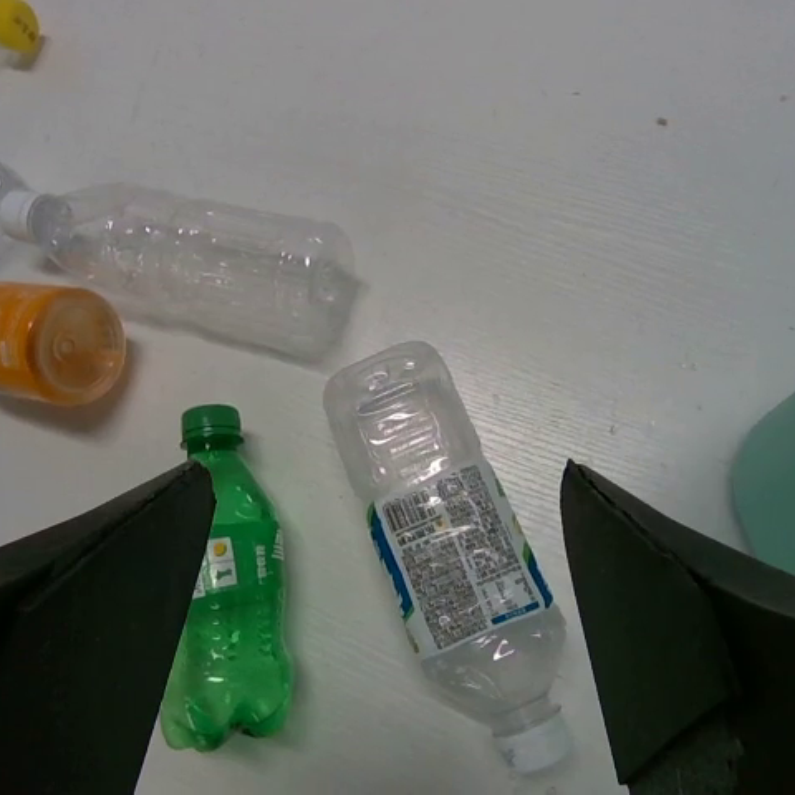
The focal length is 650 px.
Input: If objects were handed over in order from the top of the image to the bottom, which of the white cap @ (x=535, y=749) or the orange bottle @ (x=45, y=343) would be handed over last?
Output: the white cap
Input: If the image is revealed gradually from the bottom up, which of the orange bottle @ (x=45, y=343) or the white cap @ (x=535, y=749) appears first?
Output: the white cap
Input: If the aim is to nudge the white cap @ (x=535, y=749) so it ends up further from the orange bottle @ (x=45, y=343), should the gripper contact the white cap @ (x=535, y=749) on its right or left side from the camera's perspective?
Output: left
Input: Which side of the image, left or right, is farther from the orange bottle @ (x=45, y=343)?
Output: right
